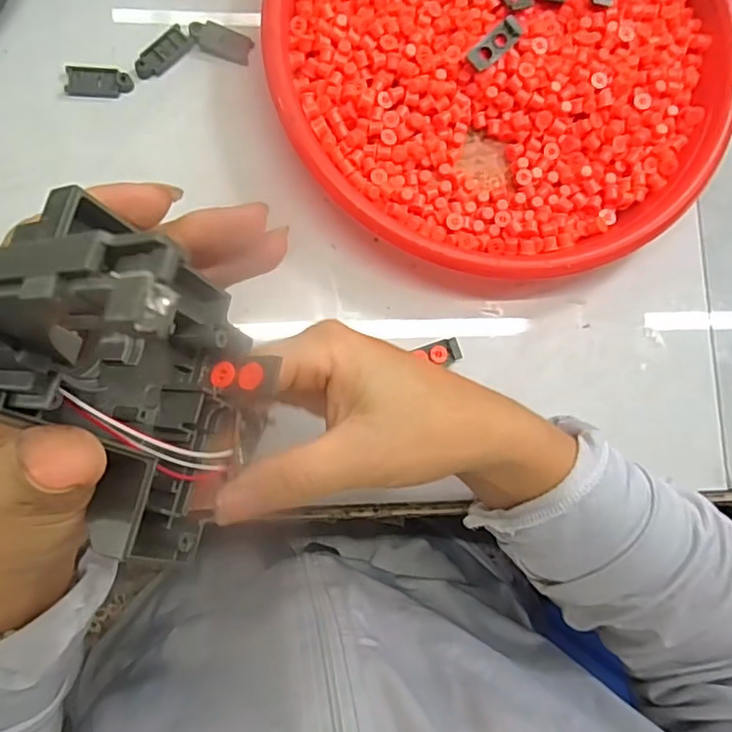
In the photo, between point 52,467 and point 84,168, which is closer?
point 52,467

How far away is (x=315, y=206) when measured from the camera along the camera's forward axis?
0.33 metres

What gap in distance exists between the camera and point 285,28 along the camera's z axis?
1.014 ft

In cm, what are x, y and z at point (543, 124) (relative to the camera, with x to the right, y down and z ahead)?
(9.6, -13.4, 33.8)

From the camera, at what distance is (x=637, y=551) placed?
0.27 m

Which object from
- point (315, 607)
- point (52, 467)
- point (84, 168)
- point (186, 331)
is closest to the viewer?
point (52, 467)

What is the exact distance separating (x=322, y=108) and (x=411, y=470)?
0.664ft

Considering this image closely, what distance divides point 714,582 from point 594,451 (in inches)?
3.17

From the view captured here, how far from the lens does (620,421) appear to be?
0.34 m

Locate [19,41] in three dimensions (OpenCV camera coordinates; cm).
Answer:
(-19.3, -18.0, 31.0)

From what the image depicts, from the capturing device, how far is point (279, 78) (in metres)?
0.30

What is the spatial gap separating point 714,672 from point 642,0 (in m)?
0.35

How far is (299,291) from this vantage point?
32.3 cm

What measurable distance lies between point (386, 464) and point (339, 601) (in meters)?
0.10

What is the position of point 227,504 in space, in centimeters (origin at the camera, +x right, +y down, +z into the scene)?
(-4.6, 4.5, 19.0)

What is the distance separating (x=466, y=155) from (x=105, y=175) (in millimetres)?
200

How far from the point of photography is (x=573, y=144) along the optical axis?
0.34 metres

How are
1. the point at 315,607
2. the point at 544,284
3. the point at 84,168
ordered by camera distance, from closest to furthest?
the point at 315,607 → the point at 84,168 → the point at 544,284

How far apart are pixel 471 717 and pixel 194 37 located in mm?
354

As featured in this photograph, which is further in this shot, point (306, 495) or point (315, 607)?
point (315, 607)

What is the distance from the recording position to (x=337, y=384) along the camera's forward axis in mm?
211

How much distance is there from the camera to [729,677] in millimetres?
275
